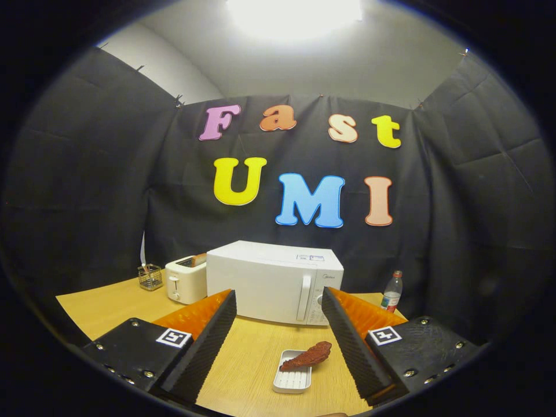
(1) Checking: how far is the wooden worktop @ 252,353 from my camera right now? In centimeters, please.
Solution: approx. 33.8cm
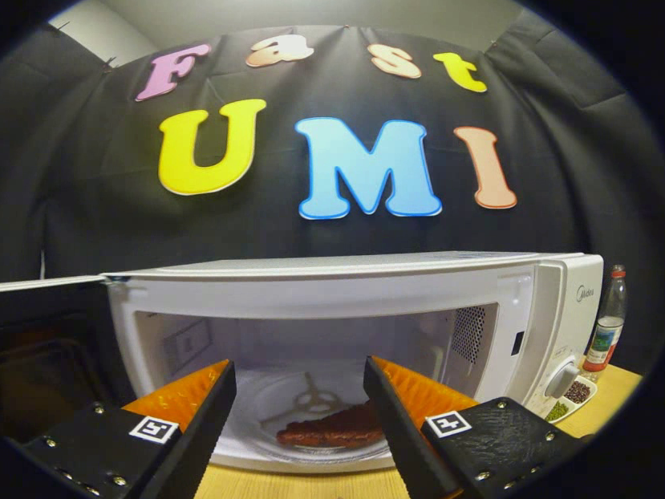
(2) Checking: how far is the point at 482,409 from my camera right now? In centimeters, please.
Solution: approx. 7.5cm
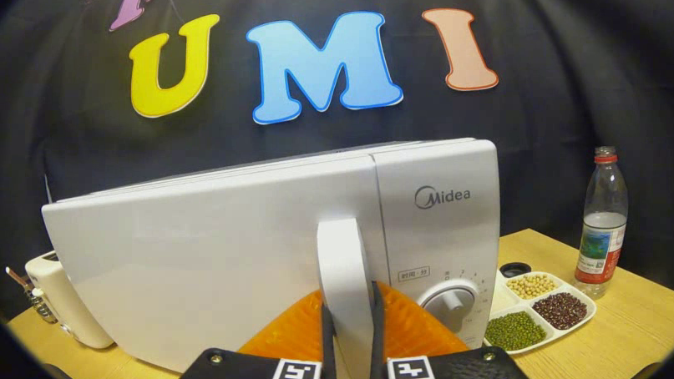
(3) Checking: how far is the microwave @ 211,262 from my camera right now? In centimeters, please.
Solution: approx. 15.4cm
